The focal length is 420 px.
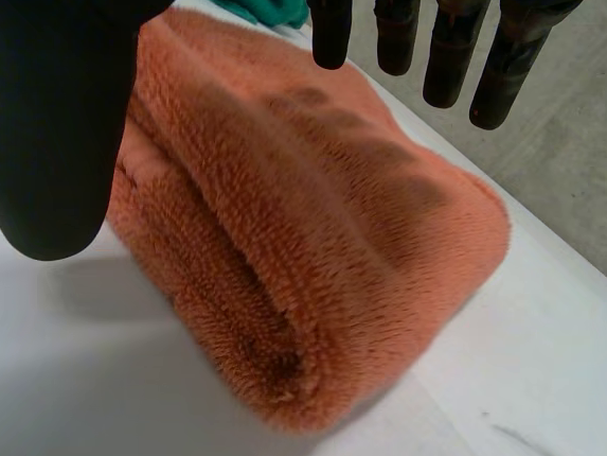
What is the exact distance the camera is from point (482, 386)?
7.32 inches

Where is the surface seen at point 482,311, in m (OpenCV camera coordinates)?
(0.106, 0.049, 0.243)

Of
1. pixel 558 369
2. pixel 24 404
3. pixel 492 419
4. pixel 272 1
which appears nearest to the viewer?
pixel 24 404

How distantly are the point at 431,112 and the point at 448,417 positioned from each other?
2.133 ft

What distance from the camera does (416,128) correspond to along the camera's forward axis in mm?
623

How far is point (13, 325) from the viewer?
101mm

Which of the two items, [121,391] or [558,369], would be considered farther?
[558,369]

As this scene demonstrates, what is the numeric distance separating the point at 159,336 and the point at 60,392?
0.029 metres

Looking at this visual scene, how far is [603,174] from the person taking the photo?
1.846 feet

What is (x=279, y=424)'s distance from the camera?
0.118 m

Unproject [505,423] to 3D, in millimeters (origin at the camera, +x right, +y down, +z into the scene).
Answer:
(85, 83, 174)

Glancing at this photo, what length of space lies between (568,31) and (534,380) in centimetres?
58.0

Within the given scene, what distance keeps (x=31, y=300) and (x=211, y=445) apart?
5.9cm

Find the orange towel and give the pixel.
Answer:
(296,238)

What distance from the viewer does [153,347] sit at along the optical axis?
116mm

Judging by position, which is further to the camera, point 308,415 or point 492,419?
point 492,419

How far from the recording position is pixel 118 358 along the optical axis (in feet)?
0.356

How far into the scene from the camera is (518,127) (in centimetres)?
63.2
